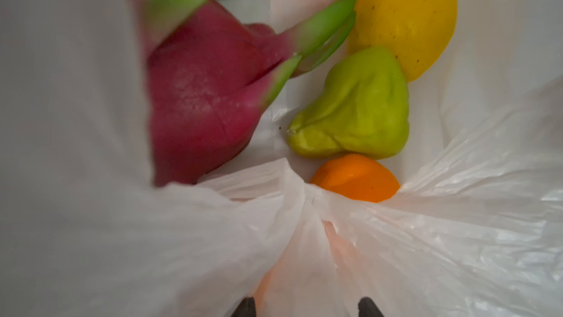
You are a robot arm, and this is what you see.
Query: Leave the rightmost of the two items and take the other. Which one gets taken, the yellow apple or the dragon fruit at x=202, y=98?
Result: the dragon fruit
Query: To check whether a tray fits between them, you run a ruler from the yellow apple toward the dragon fruit at x=202, y=98. Which way in the picture does it point, right or left?
Result: left
Query: If the dragon fruit at x=202, y=98 and the yellow apple were slid sideways until both sat on one line of sight from the camera, which would block the view of the other, the yellow apple or the dragon fruit at x=202, y=98?
Result: the dragon fruit
Query: If the camera were focused on the yellow apple, would switching to the dragon fruit at x=202, y=98 mean focusing nearer?
Result: yes
